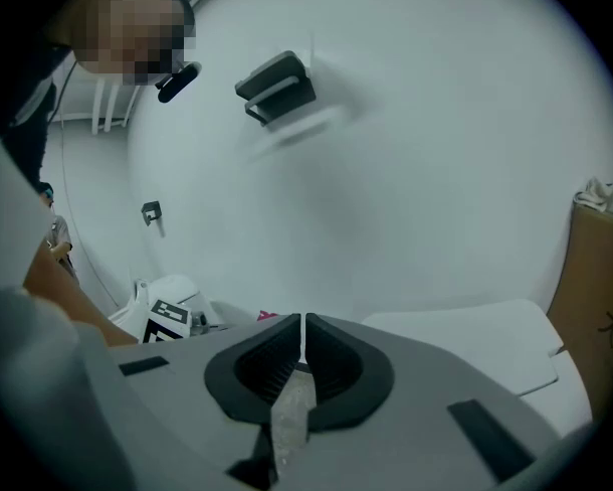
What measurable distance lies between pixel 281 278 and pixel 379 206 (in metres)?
0.356

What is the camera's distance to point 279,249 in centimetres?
45.3

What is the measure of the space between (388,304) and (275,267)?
352 mm

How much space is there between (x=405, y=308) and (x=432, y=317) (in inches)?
4.60

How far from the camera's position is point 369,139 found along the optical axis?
10.61 inches

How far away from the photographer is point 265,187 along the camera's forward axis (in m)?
0.404

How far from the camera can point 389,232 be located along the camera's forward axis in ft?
1.043

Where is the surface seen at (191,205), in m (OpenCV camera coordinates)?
(-0.523, -0.180, 0.586)

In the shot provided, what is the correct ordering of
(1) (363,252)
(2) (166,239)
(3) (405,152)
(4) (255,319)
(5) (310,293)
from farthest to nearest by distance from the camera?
(2) (166,239), (4) (255,319), (5) (310,293), (1) (363,252), (3) (405,152)

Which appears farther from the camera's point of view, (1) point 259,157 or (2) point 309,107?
(1) point 259,157

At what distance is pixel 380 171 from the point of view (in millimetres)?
285

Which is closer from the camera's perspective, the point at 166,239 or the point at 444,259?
the point at 444,259

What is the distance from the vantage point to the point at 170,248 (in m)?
0.854

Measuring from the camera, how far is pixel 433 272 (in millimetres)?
300

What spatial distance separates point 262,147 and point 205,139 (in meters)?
0.296

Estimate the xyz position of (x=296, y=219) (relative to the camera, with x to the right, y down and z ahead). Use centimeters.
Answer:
(-2.5, -6.8, 39.9)

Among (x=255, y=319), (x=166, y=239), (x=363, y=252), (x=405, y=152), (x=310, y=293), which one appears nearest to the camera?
(x=405, y=152)

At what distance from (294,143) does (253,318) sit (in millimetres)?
709

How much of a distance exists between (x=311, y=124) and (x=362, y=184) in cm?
18.7

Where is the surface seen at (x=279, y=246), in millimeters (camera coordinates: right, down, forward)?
(-79, 2, 449)

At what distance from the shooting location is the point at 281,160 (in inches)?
14.15

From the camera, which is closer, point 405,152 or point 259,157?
point 405,152

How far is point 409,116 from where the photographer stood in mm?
220
